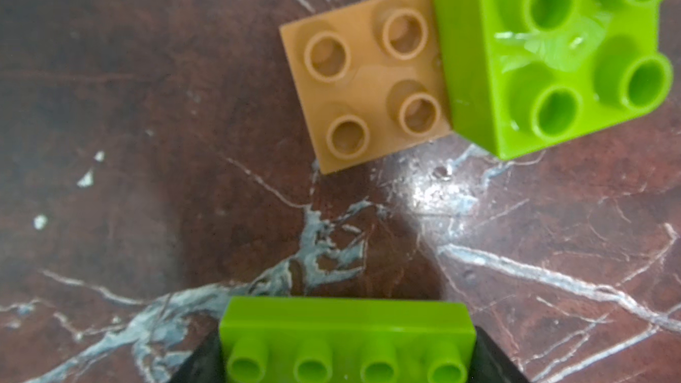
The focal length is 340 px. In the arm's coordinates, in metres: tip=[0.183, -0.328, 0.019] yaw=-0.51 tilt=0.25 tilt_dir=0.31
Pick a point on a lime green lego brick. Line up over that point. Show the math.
Lime green lego brick: at (556, 67)
Spot straight below the gripper: (344, 341)
Gap right in the picture ≈ 0.033 m
Gap up in the picture ≈ 0.071 m
Picture right, in the arm's axes = (cos(yaw), sin(yaw)) = (cos(-0.51), sin(-0.51)) = (0.873, -0.488)
Picture up, in the arm's axes = (-sin(yaw), cos(yaw)) = (0.488, 0.873)
Move = gap right × picture right + gap up × picture up = 0.033 × (0.873, -0.488) + 0.071 × (0.488, 0.873) = (0.063, 0.046) m
Target = tip + move = (0.183, -0.328) + (0.063, 0.046) = (0.246, -0.282) m
Distance to move = √(0.063² + 0.046²) = 0.078 m
Already lined up (within 0.02 m)? 0.078 ≥ 0.02, so no
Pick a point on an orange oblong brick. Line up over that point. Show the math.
Orange oblong brick: at (363, 52)
Spot straight below the gripper: (344, 341)
Gap right in the picture ≈ 0.004 m
Gap up in the picture ≈ 0.073 m
Picture right, in the arm's axes = (cos(yaw), sin(yaw)) = (cos(-0.51), sin(-0.51)) = (0.873, -0.488)
Picture up, in the arm's axes = (-sin(yaw), cos(yaw)) = (0.488, 0.873)
Move = gap right × picture right + gap up × picture up = 0.004 × (0.873, -0.488) + 0.073 × (0.488, 0.873) = (0.039, 0.062) m
Target = tip + move = (0.183, -0.328) + (0.039, 0.062) = (0.222, -0.266) m
Distance to move = √(0.039² + 0.062²) = 0.073 m
Already lined up (within 0.02 m)? 0.073 ≥ 0.02, so no
